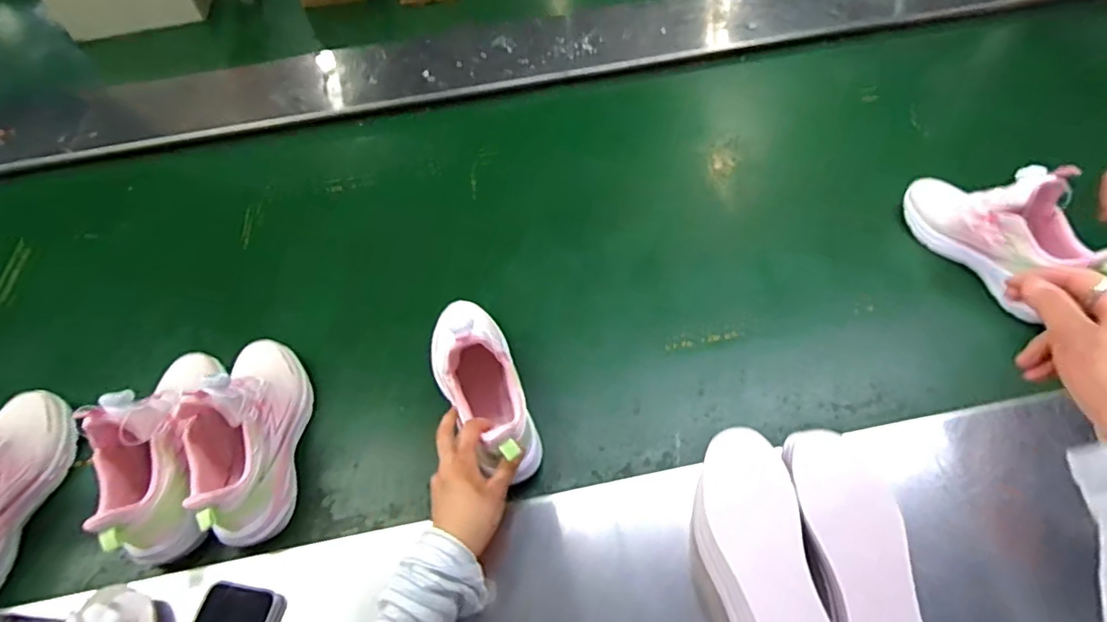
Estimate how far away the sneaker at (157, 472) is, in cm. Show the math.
Edge pixels: (182, 355), (159, 565)
Actual span across the line of sight ≈ 23.2 cm
Span in the image = √((182 - 159)² + (565 - 355)²) = 211 px
Focal length ≈ 540 px
Depth = focal length · actual span / span in the image = 540 · 23.2 / 211 = 59.4 cm
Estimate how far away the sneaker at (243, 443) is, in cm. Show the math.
Edge pixels: (264, 339), (227, 546)
Actual span across the line of sight ≈ 23.5 cm
Span in the image = √((264 - 227)² + (546 - 339)²) = 210 px
Depth = focal length · actual span / span in the image = 540 · 23.5 / 210 = 60.4 cm
